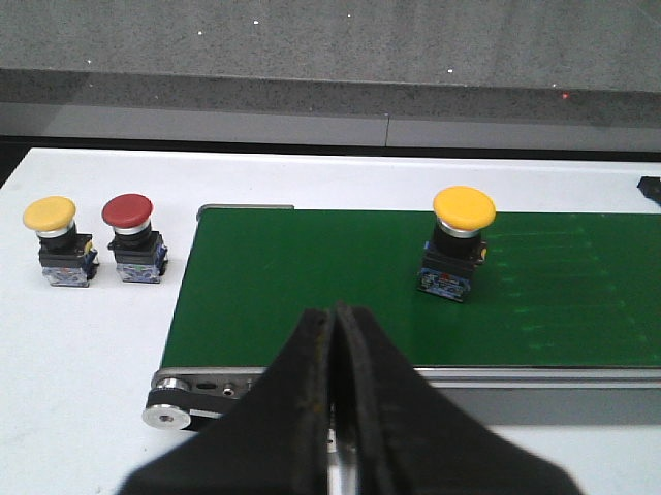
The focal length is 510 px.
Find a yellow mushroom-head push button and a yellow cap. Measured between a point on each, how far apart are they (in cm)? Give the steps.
Yellow mushroom-head push button: at (67, 253), depth ≈ 41.5 cm
Yellow cap: at (462, 206), depth ≈ 31.1 cm
Difference in the image plane ≈ 29.7 cm
Depth difference = 41.5 − 31.1 = 10.4 cm
Straight-line distance = √(difference in the image plane² + depth difference²) = √(29.7² + 10.4²) = 31.5 cm
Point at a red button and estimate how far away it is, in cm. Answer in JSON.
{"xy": [129, 210], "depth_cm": 40.3}
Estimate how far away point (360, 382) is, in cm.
8.4
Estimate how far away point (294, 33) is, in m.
0.625
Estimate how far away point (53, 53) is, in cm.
55.8
